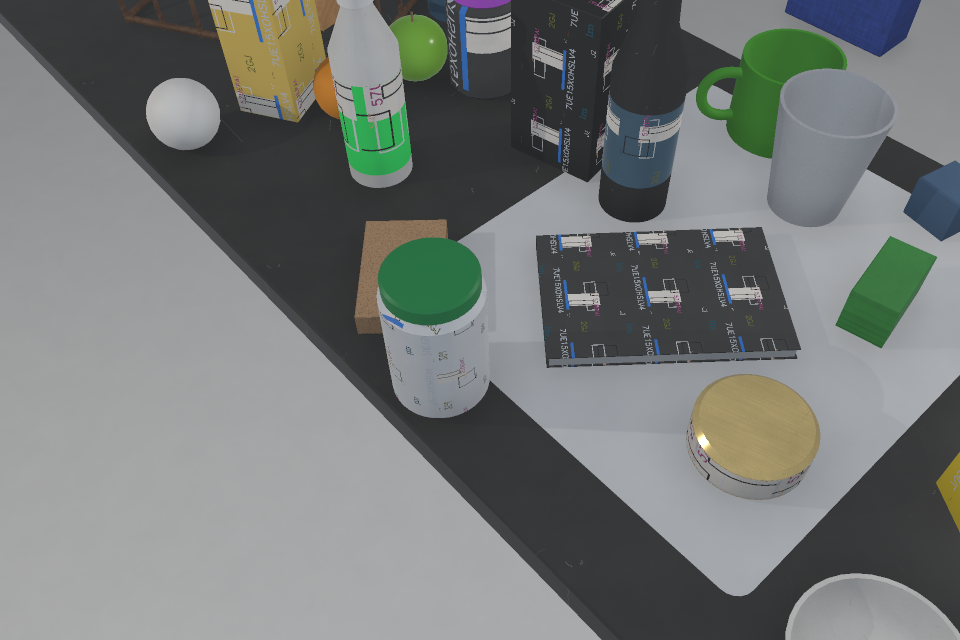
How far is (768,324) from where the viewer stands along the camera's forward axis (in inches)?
26.25

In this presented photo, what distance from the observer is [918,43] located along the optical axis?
7.254 ft

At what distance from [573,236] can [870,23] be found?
5.887ft

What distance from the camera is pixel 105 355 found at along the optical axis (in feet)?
5.420

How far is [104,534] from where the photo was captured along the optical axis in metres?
1.417

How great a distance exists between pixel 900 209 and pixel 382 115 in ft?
1.504

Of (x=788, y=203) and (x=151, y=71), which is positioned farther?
(x=151, y=71)

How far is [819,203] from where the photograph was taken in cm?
72.1

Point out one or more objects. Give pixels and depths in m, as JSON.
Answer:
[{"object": "jar", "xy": [435, 326], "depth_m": 0.554}, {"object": "mug", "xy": [761, 91], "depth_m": 0.763}]

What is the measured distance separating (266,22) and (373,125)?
0.480 ft

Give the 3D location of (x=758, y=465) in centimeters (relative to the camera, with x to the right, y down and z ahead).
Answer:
(18.2, 9.5, 56.4)

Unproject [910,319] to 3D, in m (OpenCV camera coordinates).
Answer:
(0.339, 0.000, 0.681)

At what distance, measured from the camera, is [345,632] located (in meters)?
1.304

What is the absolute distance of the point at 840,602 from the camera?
53.0 centimetres

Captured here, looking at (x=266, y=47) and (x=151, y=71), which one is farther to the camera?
(x=151, y=71)

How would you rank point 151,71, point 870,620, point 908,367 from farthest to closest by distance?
point 151,71 > point 908,367 > point 870,620

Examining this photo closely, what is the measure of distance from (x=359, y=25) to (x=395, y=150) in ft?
0.400

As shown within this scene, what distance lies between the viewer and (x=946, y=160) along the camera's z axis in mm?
1928
